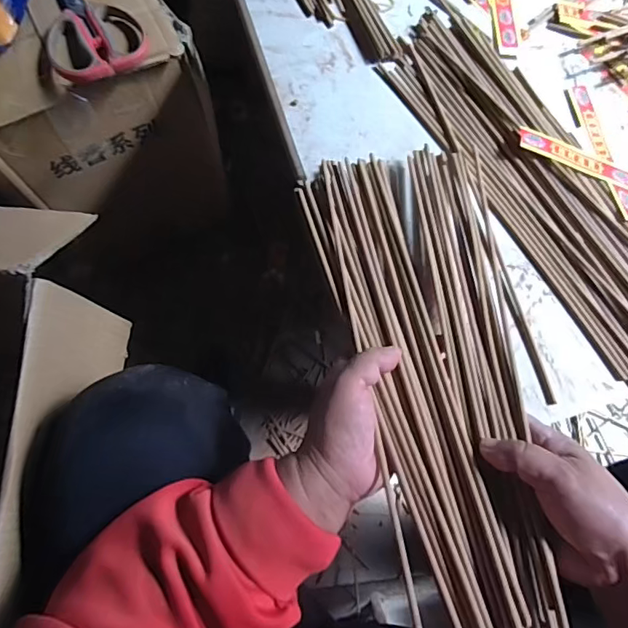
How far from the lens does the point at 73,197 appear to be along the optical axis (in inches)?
24.85

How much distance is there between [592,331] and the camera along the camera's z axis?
0.41 m

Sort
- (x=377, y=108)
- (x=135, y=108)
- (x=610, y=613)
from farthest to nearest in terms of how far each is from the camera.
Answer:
(x=135, y=108)
(x=377, y=108)
(x=610, y=613)

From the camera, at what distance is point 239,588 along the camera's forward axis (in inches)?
11.66

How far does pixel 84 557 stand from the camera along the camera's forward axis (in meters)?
0.33

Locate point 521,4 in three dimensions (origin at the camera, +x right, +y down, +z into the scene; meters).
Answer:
(0.219, -0.328, 0.499)

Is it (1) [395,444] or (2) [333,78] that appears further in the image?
(2) [333,78]

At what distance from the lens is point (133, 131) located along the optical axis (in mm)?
587

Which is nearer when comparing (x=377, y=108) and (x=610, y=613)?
(x=610, y=613)

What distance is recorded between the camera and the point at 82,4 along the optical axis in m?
0.50

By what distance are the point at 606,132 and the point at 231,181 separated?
61.3 cm

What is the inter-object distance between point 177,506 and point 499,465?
0.21m

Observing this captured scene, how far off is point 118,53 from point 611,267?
0.51 metres

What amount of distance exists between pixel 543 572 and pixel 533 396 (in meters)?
0.13

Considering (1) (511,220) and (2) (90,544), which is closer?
(2) (90,544)

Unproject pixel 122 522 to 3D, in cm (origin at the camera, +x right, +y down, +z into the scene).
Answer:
(-12.2, 13.1, 32.8)

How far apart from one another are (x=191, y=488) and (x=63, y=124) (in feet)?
1.35

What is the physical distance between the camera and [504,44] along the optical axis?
486mm

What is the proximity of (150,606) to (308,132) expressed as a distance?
14.92 inches

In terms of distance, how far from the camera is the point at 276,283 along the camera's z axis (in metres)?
0.87

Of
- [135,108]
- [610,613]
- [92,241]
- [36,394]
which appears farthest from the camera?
[92,241]

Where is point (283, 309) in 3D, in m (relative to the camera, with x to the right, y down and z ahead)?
(-0.053, -0.012, 0.861)

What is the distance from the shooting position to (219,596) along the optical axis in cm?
29.1
